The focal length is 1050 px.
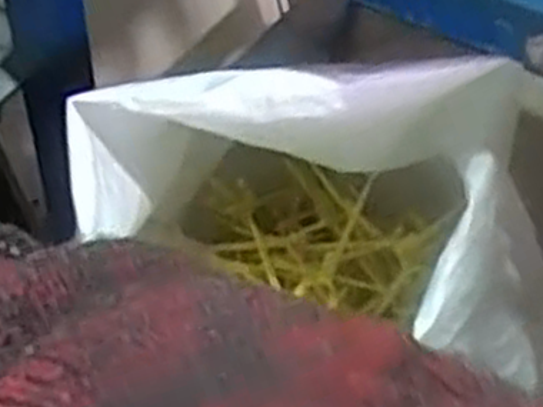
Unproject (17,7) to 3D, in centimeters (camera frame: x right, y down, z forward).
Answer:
(-22.6, -17.6, 96.7)

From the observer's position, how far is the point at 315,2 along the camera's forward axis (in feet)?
4.602

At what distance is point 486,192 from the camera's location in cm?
70.5

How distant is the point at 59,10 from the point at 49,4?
1.1 cm

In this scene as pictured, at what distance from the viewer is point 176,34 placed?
4.687 ft

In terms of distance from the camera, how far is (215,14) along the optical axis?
4.637ft

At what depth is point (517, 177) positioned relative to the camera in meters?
1.441

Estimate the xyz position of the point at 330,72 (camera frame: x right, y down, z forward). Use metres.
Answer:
(0.043, -0.096, 0.762)

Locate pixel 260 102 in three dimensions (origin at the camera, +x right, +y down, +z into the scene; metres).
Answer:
(-0.007, -0.070, 0.733)

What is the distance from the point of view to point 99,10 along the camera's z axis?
1.372m

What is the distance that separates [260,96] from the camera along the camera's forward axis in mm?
733

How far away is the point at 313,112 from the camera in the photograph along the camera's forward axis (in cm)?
74.4

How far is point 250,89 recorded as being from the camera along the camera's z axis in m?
0.741
